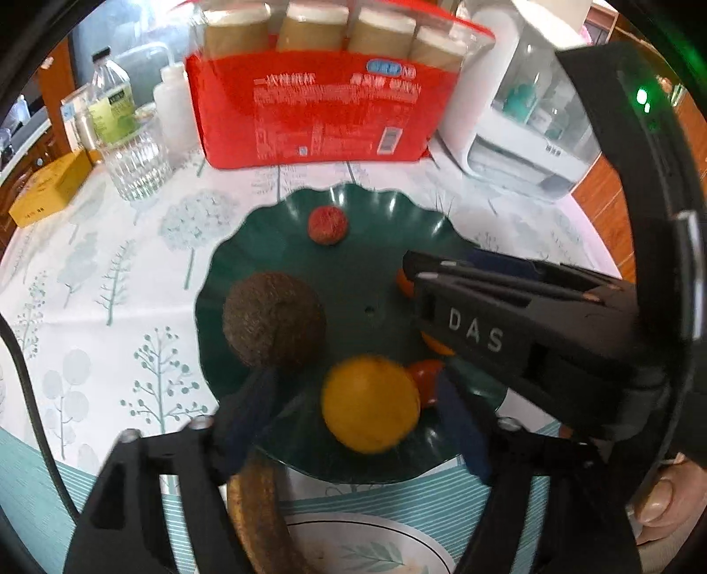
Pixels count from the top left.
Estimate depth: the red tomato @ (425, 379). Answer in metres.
0.162m
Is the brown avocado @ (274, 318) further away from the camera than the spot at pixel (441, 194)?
no
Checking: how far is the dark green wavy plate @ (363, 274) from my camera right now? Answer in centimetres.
21.9cm
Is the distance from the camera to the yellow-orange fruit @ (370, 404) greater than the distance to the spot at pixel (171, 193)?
no
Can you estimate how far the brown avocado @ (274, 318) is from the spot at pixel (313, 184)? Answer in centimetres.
19.3cm
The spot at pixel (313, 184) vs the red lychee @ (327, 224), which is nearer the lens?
the red lychee @ (327, 224)
